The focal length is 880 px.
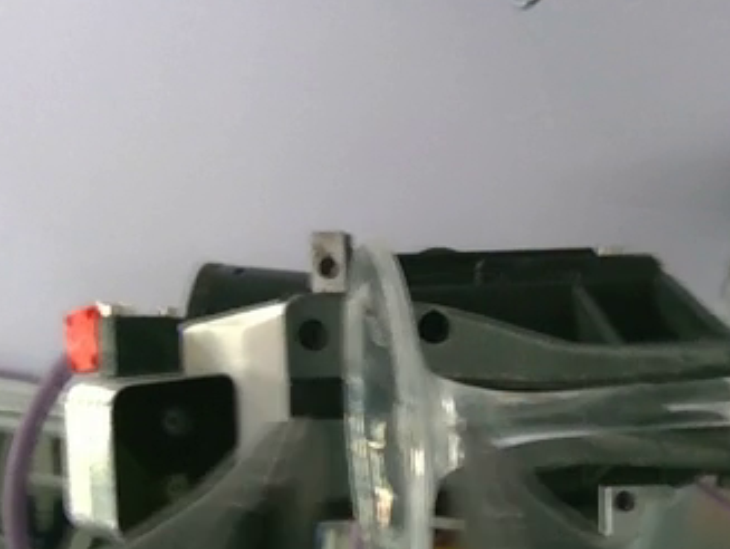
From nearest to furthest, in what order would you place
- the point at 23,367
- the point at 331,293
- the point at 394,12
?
1. the point at 331,293
2. the point at 394,12
3. the point at 23,367

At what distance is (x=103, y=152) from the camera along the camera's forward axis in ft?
2.642

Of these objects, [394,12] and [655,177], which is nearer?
[394,12]

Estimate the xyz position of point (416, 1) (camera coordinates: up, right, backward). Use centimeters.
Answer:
(22.7, 4.4, -73.8)

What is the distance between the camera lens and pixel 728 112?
769 millimetres

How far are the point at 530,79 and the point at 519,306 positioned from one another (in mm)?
577

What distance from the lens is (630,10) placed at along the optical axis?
73.6 centimetres

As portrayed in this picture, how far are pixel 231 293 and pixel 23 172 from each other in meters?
0.580

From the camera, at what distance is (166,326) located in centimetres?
24.7

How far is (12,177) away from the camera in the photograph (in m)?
0.818

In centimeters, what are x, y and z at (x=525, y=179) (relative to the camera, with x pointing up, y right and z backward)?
(8.7, 14.9, -80.5)

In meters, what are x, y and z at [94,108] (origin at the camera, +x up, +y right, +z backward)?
(0.144, -0.235, -0.787)

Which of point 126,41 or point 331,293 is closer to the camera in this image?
point 331,293

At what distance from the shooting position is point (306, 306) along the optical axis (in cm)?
22.2

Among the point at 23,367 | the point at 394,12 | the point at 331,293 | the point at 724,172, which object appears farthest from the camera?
the point at 23,367

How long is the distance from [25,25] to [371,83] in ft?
0.961

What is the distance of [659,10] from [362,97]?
263mm

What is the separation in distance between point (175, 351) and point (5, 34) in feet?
2.016

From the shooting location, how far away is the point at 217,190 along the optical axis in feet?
2.685

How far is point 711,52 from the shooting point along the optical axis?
0.747m

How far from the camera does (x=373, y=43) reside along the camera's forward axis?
755mm

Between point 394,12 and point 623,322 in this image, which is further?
point 394,12

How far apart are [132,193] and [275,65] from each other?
18.0cm
